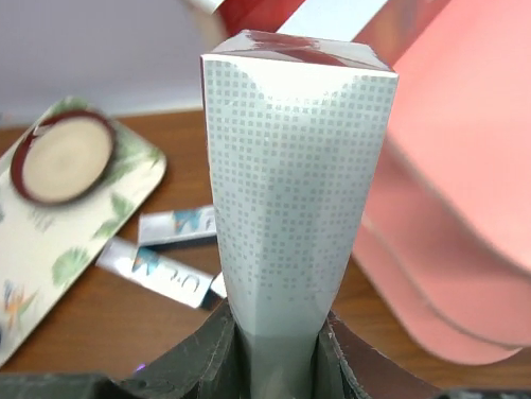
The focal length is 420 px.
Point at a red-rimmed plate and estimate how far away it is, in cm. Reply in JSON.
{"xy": [62, 159], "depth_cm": 74.3}
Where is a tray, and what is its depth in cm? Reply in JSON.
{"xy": [10, 255], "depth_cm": 70.3}
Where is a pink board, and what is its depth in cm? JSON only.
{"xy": [501, 117], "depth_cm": 23.9}
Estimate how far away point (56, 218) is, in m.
0.712
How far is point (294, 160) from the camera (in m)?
0.079
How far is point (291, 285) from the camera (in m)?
0.098
